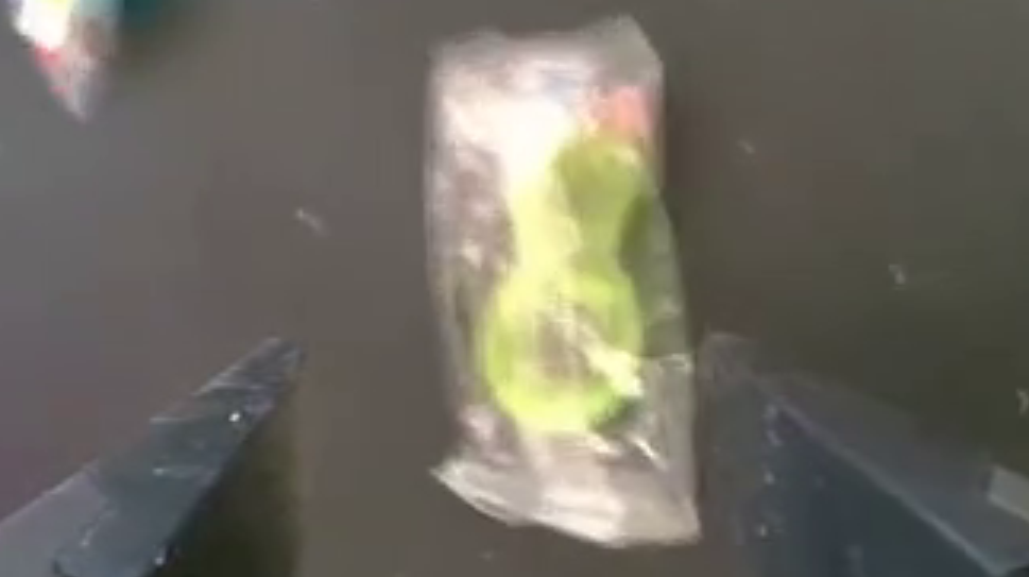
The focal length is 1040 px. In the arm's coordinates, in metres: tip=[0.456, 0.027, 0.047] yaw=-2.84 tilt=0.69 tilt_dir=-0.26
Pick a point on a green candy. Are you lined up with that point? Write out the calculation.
Green candy: pixel (565, 278)
Spot straight below the gripper: (685, 327)
Offset right in the picture ~ -0.017 m
Offset up in the picture ~ 0.006 m
Picture right, in the arm's axes = (cos(yaw), sin(yaw)) = (cos(-2.84), sin(-2.84)) = (-0.955, -0.297)
Picture up, in the arm's axes = (-sin(yaw), cos(yaw)) = (0.297, -0.955)
Move = offset right * picture right + offset up * picture up = -0.017 * (-0.955, -0.297) + 0.006 * (0.297, -0.955) = (0.018, -0.001) m
Goal = tip + move = (0.456, 0.027) + (0.018, -0.001) = (0.474, 0.026) m
Length of the move = sqrt(0.018**2 + (-0.001)**2) = 0.018 m
Lined up (within 0.02 m)? 0.018 < 0.02, so yes
